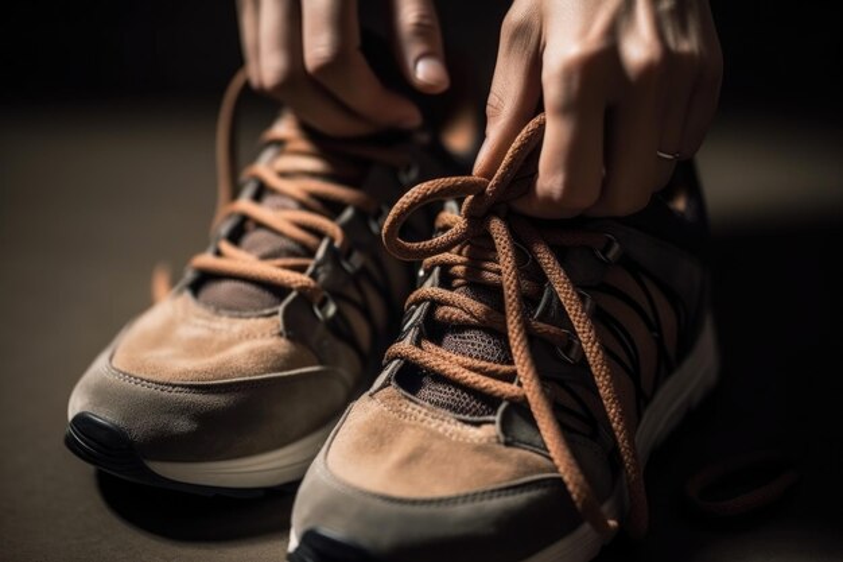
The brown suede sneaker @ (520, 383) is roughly 4.9 in across.
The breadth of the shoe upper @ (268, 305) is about 3.3 in.
